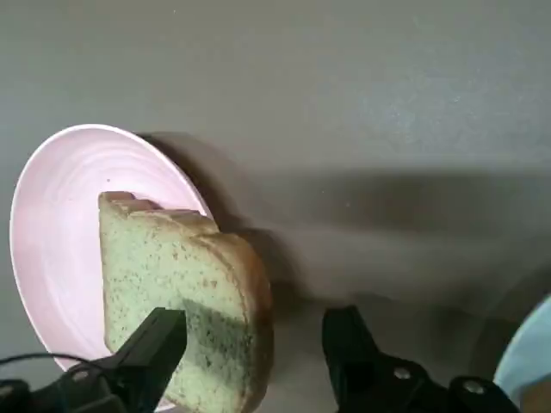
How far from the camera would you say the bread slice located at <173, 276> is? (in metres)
Approximately 0.175m.

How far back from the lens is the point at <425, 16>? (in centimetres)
I'd estimate 15.3cm.

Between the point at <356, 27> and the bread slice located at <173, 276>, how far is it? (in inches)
About 6.2in apart.

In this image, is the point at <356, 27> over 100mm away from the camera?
yes

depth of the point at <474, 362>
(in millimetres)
Its depth is about 166mm.

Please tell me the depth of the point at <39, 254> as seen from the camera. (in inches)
About 10.3in.

